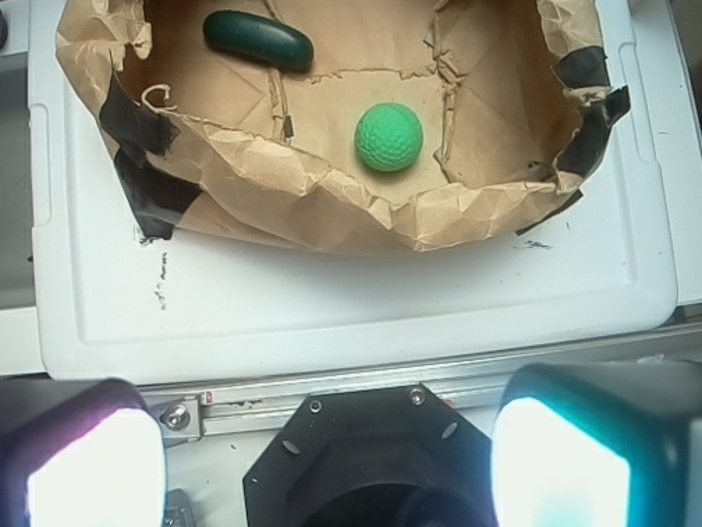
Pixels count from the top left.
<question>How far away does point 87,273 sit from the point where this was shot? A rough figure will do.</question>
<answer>The camera is separated from point 87,273 by 31cm.</answer>
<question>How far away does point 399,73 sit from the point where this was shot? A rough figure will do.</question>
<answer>The camera is separated from point 399,73 by 32cm.</answer>
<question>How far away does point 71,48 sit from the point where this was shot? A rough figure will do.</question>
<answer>The camera is separated from point 71,48 by 21cm.</answer>
